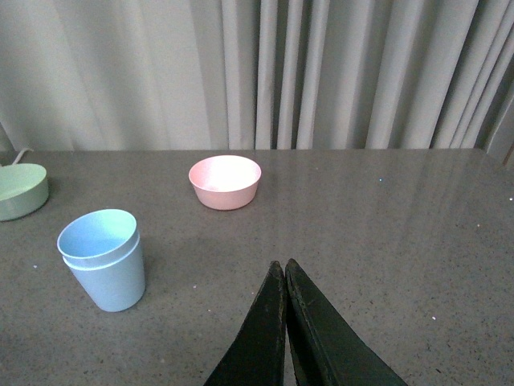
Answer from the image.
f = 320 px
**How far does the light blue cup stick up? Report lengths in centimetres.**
9.3 cm

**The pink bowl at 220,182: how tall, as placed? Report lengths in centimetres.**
4.6 cm

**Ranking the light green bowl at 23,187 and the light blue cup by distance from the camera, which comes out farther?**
the light green bowl

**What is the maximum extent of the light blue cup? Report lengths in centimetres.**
11.2 cm

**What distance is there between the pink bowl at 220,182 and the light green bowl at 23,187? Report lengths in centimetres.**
34.9 cm

